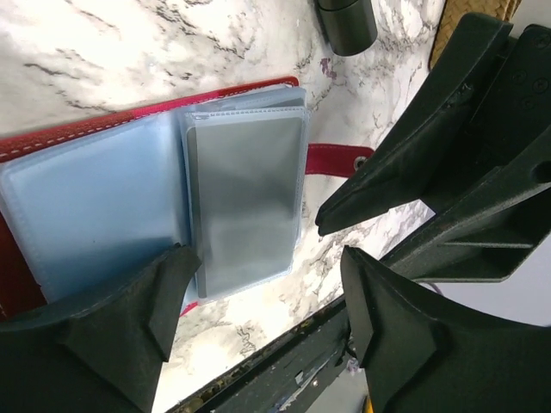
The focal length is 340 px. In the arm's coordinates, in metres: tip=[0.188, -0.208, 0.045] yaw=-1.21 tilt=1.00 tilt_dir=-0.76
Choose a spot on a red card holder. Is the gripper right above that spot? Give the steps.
Red card holder: at (21, 296)
Going straight down, the gripper lands at: (229, 239)
Offset right in the picture: about -0.078 m
Offset up in the picture: about 0.017 m (as if seen from straight overhead; perspective puts the point's pixel below the landing spot)
Picture right, in the arm's axes = (cos(yaw), sin(yaw)) = (cos(-1.21), sin(-1.21)) = (0.353, -0.936)
Picture up, in the arm's axes = (-sin(yaw), cos(yaw)) = (0.936, 0.353)
Move = offset right * picture right + offset up * picture up = -0.078 * (0.353, -0.936) + 0.017 * (0.936, 0.353) = (-0.012, 0.079) m
Goal = tip + move = (0.188, -0.208) + (-0.012, 0.079) = (0.176, -0.129) m
Distance to move = sqrt((-0.012)^2 + 0.079^2) = 0.080 m
Lined up (within 0.02 m)? 0.080 >= 0.02, so no
